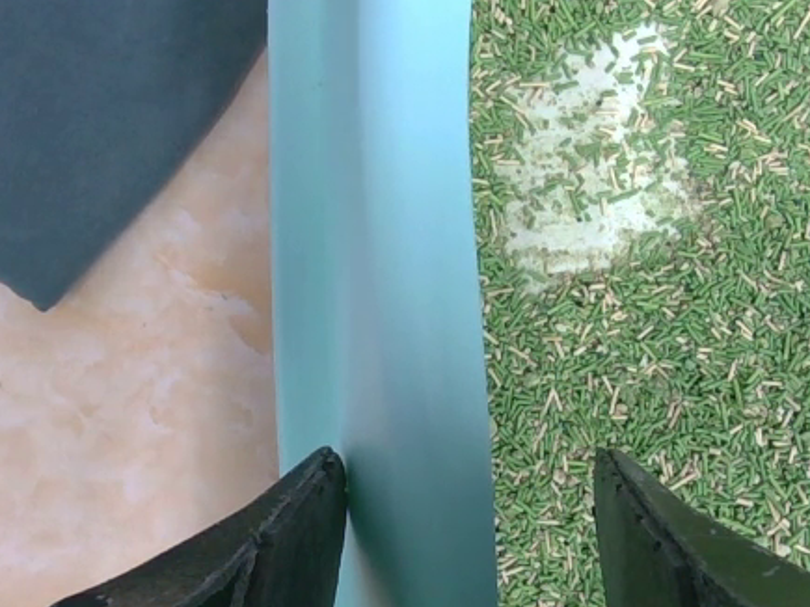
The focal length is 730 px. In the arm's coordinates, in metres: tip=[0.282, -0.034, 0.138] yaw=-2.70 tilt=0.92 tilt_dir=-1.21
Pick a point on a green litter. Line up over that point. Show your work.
Green litter: pixel (755, 393)
Spot straight below the gripper: (472, 469)
Error right in the picture ≈ 0.109 m
Error up in the picture ≈ 0.018 m
Picture right, in the arm's axes = (cos(yaw), sin(yaw)) = (cos(-2.70), sin(-2.70)) = (-0.904, -0.427)
Picture up, in the arm's axes = (-sin(yaw), cos(yaw)) = (0.427, -0.904)
Move = error right × picture right + error up × picture up = 0.109 × (-0.904, -0.427) + 0.018 × (0.427, -0.904) = (-0.091, -0.063) m
Target = tip + move = (0.282, -0.034) + (-0.091, -0.063) = (0.191, -0.097) m
Length of the move = √((-0.091)² + (-0.063)²) = 0.111 m
Already lined up (within 0.02 m)? 0.111 ≥ 0.02, so no
